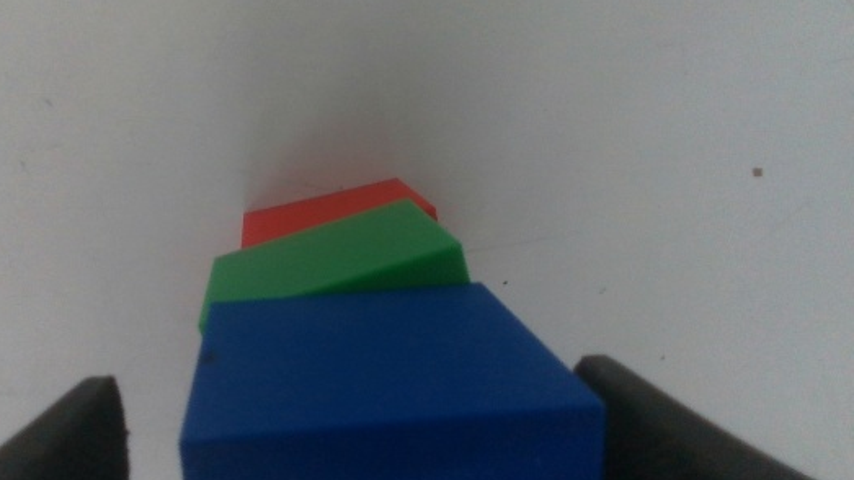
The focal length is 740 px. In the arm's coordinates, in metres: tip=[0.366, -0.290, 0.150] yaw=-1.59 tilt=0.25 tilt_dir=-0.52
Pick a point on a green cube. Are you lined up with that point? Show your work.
Green cube: at (324, 268)
Spot straight below the gripper: (362, 416)
Gap right in the image ≈ -0.001 m
Gap up in the image ≈ 0.016 m
Image right, in the arm's axes = (cos(yaw), sin(yaw)) = (cos(-1.59), sin(-1.59)) = (-0.019, -1.000)
Image up, in the arm's axes = (-sin(yaw), cos(yaw)) = (1.000, -0.019)
Move = gap right · image right + gap up · image up = -0.001 · (-0.019, -1.000) + 0.016 · (1.000, -0.019) = (0.016, 0.001) m
New position = tip + move = (0.366, -0.290) + (0.016, 0.001) = (0.382, -0.289) m
Distance to move = √(0.016² + 0.001²) = 0.016 m
Lined up (within 0.02 m)? 0.016 < 0.02, so yes
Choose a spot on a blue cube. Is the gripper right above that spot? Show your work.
Blue cube: at (379, 399)
Spot straight below the gripper: (362, 416)
Gap right in the image ≈ 0.000 m
Gap up in the image ≈ 0.008 m
Image right, in the arm's axes = (cos(yaw), sin(yaw)) = (cos(-1.59), sin(-1.59)) = (-0.019, -1.000)
Image up, in the arm's axes = (-sin(yaw), cos(yaw)) = (1.000, -0.019)
Move = gap right · image right + gap up · image up = 0.000 · (-0.019, -1.000) + 0.008 · (1.000, -0.019) = (0.008, 0.000) m
New position = tip + move = (0.366, -0.290) + (0.008, 0.000) = (0.374, -0.290) m
Distance to move = √(0.008² + 0.000²) = 0.008 m
Lined up (within 0.02 m)? 0.008 < 0.02, so yes
